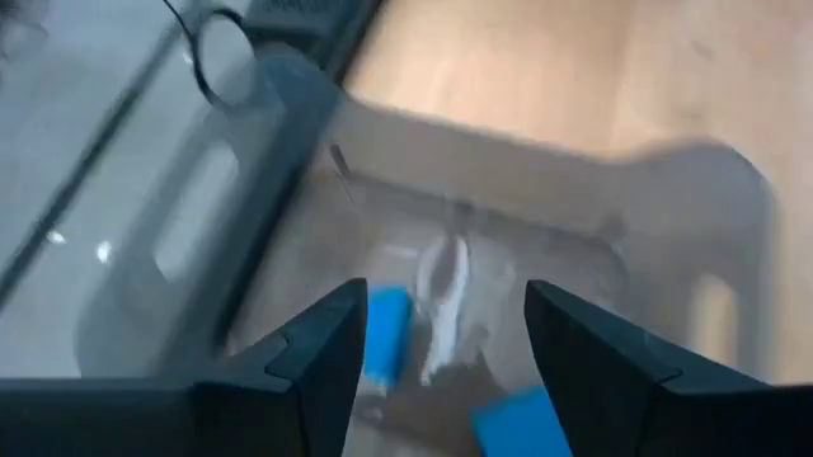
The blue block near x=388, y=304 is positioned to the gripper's left.
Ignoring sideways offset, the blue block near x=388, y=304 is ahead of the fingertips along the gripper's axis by 67 mm.
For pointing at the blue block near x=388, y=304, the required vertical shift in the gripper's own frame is down.
